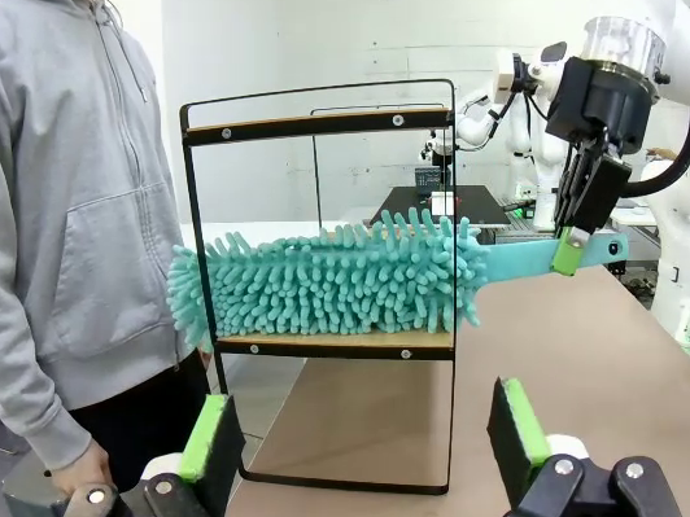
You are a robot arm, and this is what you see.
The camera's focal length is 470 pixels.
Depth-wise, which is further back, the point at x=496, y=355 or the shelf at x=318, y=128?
The point at x=496, y=355.

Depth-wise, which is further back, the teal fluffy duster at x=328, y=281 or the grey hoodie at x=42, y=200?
The grey hoodie.

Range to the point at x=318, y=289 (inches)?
15.1 inches.

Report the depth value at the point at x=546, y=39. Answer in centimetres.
316.2 centimetres.

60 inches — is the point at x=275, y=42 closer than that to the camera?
Nope.

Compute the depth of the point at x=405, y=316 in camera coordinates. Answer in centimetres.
37.8 centimetres.

